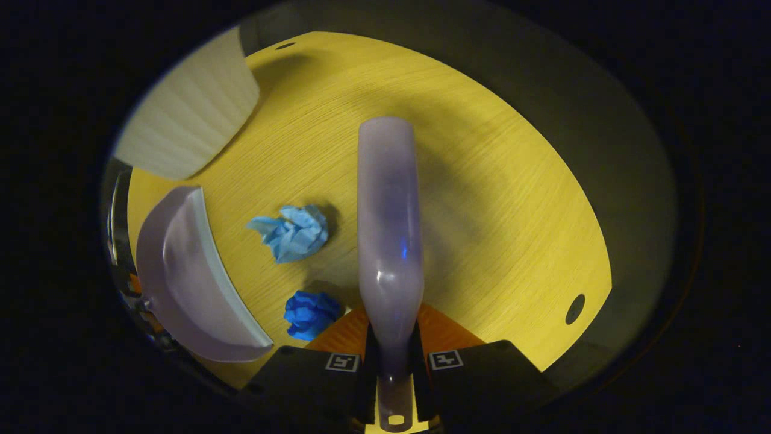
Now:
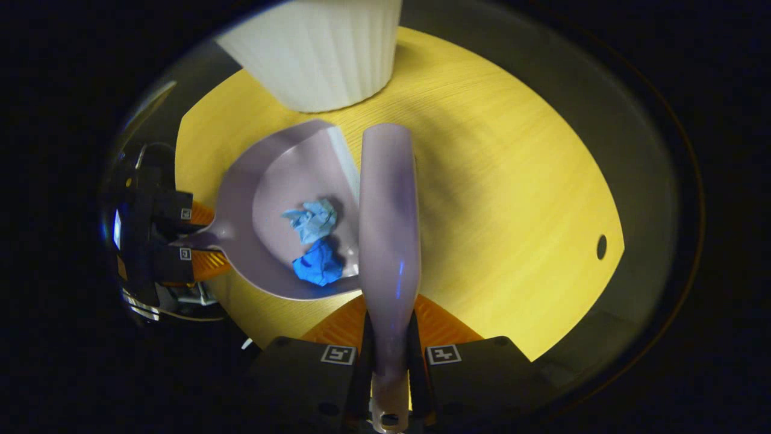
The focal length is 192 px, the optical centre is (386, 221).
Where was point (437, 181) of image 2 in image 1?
[332, 250]
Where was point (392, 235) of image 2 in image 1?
moved
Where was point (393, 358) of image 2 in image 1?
on the gripper
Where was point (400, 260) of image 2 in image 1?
moved
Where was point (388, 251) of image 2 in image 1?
moved
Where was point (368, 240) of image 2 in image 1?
moved
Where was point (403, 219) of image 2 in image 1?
moved
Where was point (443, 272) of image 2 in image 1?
hidden
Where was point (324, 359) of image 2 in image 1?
on the gripper
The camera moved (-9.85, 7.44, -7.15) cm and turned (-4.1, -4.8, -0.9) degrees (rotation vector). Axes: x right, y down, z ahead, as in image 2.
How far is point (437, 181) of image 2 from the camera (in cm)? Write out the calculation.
In image 1: (332, 250)
Lens distortion: small
Without the rotation = (332, 250) rotated by (4.1, 4.8, 0.9) degrees = (349, 235)
Parallax in x = 349 − 437 = -88 px
Pixels from centre = 349 − 386 = -37 px
Depth = (focal length × move right − pixels from centre × move ahead) / parallax = (192 × (-9.85) − (-37) × (-7.15)) / (-88) = (-1891.2 − 264.55) / (-88) = -2155.75 / (-88) = 24.5 cm
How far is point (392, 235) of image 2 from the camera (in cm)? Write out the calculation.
In image 1: it moved, so can't triangulate
Depth ≈ 9.9 cm
